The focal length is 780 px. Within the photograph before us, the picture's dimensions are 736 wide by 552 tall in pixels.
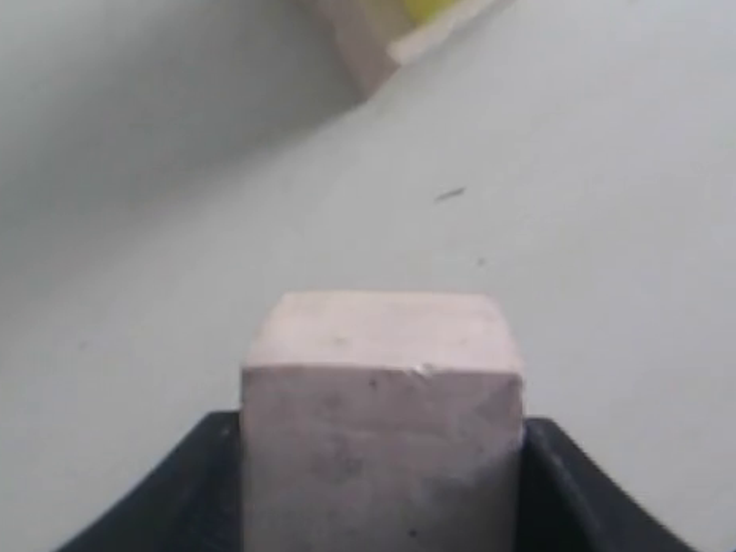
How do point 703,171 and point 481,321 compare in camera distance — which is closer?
point 481,321

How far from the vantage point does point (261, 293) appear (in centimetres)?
33.1

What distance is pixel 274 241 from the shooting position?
330 mm

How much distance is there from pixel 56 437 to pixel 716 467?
29.3 centimetres

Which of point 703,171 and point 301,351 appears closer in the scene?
point 301,351

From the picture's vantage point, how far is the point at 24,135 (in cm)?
31.4

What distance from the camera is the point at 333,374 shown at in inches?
4.11

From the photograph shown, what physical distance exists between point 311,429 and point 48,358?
0.249 meters

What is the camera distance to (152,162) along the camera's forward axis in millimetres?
321

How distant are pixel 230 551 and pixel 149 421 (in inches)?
9.41

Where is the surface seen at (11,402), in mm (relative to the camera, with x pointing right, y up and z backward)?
(-144, -51, -321)

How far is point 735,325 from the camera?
0.360m

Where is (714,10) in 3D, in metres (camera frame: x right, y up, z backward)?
(0.155, 0.119, -0.347)

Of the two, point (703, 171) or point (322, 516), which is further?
point (703, 171)

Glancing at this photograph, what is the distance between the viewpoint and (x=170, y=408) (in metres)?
0.330

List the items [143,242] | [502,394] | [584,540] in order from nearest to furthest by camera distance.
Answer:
[584,540] < [502,394] < [143,242]

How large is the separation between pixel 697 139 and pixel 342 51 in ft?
0.550

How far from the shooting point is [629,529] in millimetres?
84

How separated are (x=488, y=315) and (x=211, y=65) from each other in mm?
232

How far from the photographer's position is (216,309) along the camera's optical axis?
32.9 cm

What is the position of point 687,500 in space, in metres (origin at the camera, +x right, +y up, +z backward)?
(0.148, -0.104, -0.362)

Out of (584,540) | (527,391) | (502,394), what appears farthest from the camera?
(527,391)

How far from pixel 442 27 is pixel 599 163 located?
12.6cm
